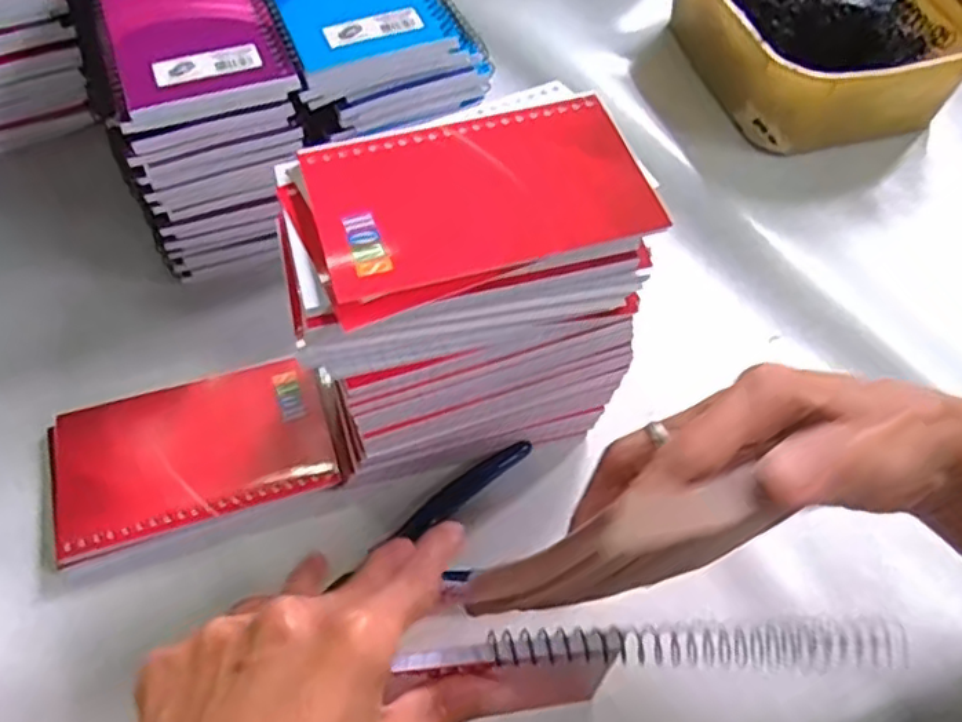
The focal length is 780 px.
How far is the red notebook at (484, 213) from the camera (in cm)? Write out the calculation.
Edges: (316, 230), (633, 153)
Real span ≈ 12.9 cm
Apparent span = √((633 - 316)² + (230 - 153)²) = 326 px
Depth = focal length · real span / apparent span = 780 · 12.9 / 326 = 30.9 cm
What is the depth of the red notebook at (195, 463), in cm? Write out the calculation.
Edges: (51, 494), (324, 412)
Real span ≈ 14.3 cm
Apparent span = √((324 - 51)² + (494 - 412)²) = 285 px
Depth = focal length · real span / apparent span = 780 · 14.3 / 285 = 39.1 cm
